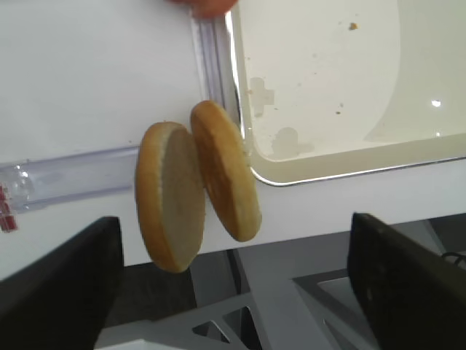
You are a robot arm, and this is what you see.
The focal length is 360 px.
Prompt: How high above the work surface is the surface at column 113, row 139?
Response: 0.000 metres

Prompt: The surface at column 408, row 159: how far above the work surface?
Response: 0.019 metres

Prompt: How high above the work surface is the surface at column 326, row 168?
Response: 0.016 metres

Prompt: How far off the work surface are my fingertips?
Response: 0.151 metres

